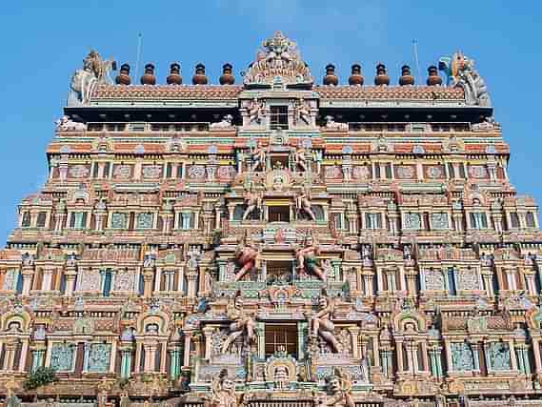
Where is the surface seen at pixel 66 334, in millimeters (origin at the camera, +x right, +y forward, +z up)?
(-8923, 34055, -5687)

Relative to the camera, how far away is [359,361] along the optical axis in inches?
1166

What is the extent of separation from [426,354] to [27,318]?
1754 centimetres

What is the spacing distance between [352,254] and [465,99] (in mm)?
15589

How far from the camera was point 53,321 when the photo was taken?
114 feet

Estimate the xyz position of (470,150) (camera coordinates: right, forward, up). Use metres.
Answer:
(11.29, 44.01, 3.02)

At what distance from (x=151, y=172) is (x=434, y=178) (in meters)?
15.7

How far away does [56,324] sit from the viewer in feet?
114

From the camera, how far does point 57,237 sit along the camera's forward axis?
128 feet

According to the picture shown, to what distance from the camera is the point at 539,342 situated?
33.6 meters

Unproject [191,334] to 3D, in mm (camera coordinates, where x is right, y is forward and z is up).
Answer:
(-3378, 33327, -5577)

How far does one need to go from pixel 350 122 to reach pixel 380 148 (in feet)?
14.0

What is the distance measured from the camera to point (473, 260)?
37596 millimetres

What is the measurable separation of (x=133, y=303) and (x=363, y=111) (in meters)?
19.5

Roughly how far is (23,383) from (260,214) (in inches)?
527

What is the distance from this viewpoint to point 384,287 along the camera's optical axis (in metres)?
36.9

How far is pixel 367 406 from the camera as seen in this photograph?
28.3m

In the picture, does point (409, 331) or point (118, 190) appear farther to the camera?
point (118, 190)

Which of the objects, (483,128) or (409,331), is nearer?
(409,331)

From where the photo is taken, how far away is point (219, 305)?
106 feet

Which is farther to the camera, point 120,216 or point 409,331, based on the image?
point 120,216
